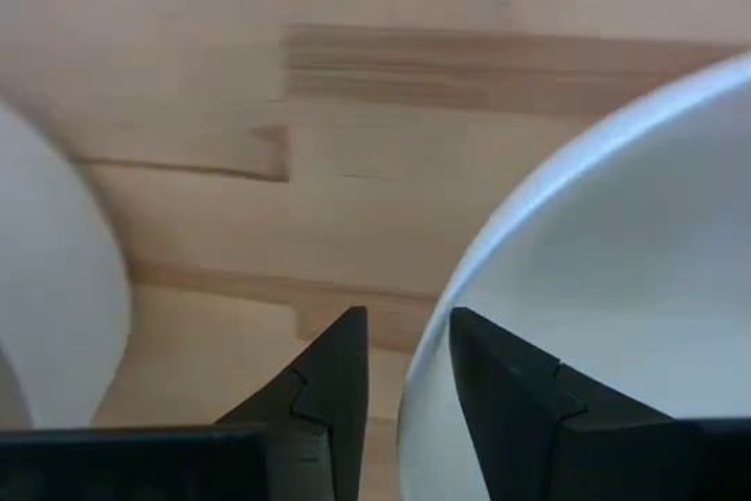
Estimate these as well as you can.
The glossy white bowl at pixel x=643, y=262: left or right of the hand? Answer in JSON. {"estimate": "right"}
